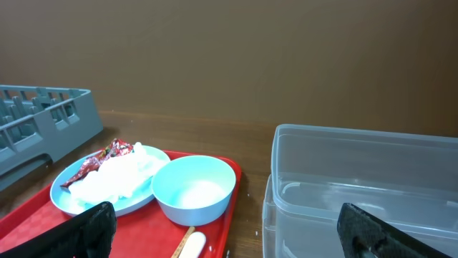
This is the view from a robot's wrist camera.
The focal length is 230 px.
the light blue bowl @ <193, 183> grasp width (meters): 0.117
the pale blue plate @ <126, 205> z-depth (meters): 0.342
